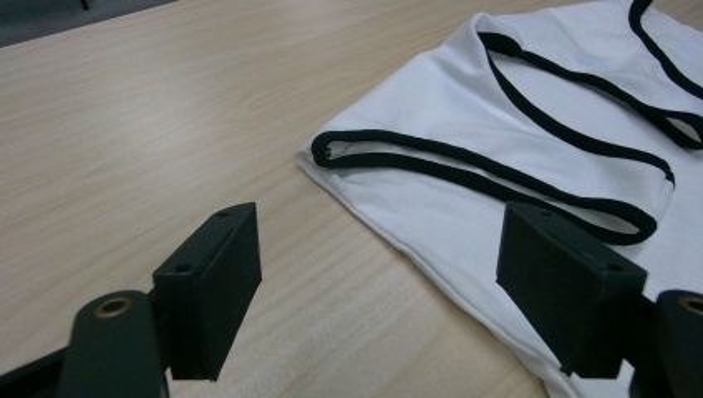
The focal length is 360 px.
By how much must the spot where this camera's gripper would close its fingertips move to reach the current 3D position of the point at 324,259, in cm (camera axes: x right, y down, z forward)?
(-2.3, 2.1, 5.7)

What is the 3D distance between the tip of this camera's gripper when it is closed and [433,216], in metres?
0.07

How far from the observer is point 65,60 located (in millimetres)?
260

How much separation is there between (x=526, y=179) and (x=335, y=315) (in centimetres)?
12.5

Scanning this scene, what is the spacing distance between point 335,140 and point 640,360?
16.7 centimetres

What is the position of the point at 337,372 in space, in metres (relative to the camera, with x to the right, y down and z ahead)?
(-0.006, 0.068, 0.142)

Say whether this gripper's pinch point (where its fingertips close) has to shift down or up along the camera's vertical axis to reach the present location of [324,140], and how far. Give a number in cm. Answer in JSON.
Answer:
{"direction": "up", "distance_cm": 4.1}

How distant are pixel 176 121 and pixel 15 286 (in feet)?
0.38

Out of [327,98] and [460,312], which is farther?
[327,98]

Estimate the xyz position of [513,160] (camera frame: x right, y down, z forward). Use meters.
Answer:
(0.093, -0.023, 0.207)

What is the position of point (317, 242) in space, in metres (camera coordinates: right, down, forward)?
(-0.017, 0.021, 0.176)

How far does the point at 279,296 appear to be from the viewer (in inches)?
6.28

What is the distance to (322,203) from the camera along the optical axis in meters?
0.19

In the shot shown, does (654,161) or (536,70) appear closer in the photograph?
(654,161)

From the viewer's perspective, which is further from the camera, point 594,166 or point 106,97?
point 106,97

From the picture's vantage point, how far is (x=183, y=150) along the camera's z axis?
0.690ft

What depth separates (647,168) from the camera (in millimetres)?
205

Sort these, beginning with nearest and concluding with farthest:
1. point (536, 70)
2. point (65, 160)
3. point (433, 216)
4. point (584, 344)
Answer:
point (584, 344)
point (433, 216)
point (65, 160)
point (536, 70)

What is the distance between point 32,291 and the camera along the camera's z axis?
0.16 m

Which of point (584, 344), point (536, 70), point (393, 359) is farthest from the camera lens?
point (536, 70)

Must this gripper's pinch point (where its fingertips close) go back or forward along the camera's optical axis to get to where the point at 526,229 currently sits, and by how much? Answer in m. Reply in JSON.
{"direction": "back", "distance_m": 0.025}

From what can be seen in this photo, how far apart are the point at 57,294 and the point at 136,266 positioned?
0.109ft

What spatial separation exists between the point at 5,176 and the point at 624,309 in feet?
0.90

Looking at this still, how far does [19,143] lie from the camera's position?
8.28 inches

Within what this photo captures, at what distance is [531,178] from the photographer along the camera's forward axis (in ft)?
0.64

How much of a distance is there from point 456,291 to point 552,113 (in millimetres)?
148

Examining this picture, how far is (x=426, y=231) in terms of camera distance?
17.6cm
